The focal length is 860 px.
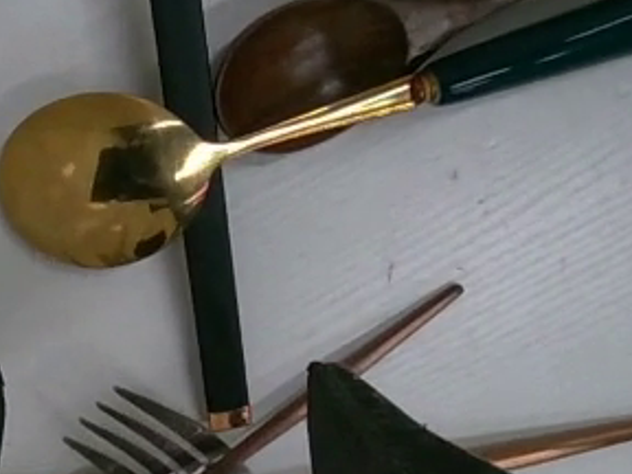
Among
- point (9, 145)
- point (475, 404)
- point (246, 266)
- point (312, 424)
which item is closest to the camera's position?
point (312, 424)

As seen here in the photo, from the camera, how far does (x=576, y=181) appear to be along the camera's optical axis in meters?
0.237

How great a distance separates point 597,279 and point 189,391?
4.50 inches

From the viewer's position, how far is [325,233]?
21.9cm

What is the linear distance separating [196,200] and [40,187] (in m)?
0.035

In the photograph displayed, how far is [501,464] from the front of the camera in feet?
0.796

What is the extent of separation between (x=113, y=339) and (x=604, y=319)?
0.134 metres

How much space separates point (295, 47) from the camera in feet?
0.640

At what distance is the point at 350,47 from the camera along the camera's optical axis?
19.9cm

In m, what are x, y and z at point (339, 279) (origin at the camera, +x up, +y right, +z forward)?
(-0.011, 0.005, 0.222)

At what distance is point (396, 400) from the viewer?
23.3 cm

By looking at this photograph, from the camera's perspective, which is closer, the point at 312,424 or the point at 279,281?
the point at 312,424

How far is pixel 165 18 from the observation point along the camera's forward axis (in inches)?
7.17

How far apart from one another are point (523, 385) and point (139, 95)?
0.130 metres

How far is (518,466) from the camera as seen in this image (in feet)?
0.804

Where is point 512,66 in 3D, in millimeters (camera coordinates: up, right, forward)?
(39, 44, 210)

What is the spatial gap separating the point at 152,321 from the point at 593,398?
0.127m

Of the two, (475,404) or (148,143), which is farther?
(475,404)

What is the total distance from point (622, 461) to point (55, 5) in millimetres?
199

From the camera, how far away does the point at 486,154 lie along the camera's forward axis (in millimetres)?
228

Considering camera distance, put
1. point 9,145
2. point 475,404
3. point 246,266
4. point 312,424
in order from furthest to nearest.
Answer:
point 475,404 → point 246,266 → point 9,145 → point 312,424

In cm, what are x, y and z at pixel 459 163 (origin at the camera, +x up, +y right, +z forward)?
(1.8, 3.5, 22.6)

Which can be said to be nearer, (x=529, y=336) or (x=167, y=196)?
(x=167, y=196)
